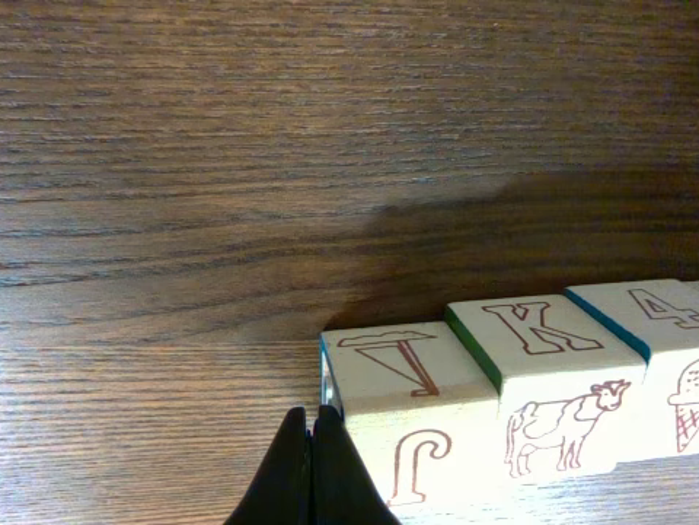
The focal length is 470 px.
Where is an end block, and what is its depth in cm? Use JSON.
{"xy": [411, 401], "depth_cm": 8.9}
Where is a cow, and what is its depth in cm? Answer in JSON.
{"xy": [542, 382], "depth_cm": 9.0}
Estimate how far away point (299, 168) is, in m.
0.099
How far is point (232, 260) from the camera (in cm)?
10.4
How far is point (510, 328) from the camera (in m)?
0.103
